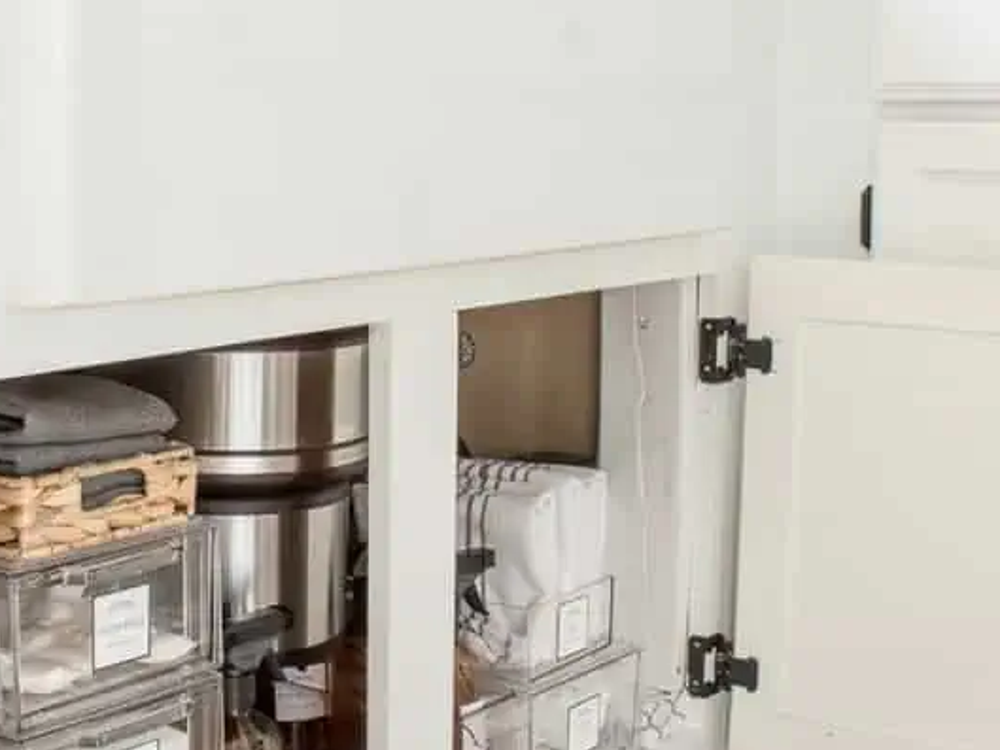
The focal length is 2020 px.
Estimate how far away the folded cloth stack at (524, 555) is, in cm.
219.3
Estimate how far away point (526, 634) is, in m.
2.19
